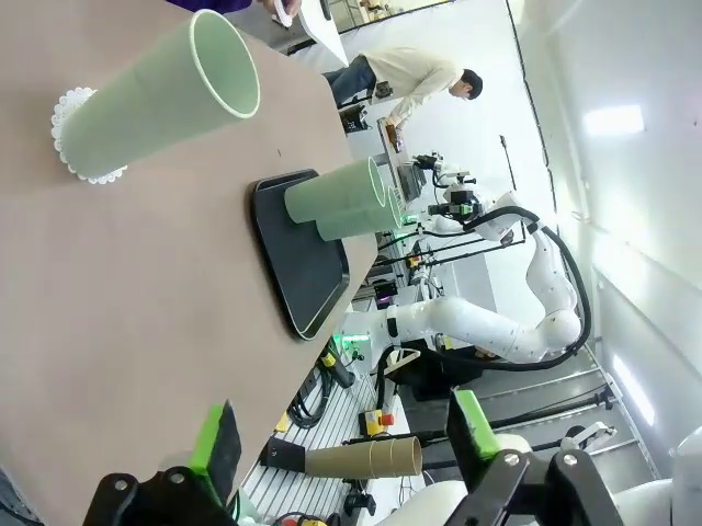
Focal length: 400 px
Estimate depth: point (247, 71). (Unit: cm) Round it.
28cm
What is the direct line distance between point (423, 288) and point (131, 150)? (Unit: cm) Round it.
261cm
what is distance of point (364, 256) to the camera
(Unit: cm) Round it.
109cm
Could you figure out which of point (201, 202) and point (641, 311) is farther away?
point (641, 311)
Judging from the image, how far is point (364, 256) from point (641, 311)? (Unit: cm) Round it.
340cm
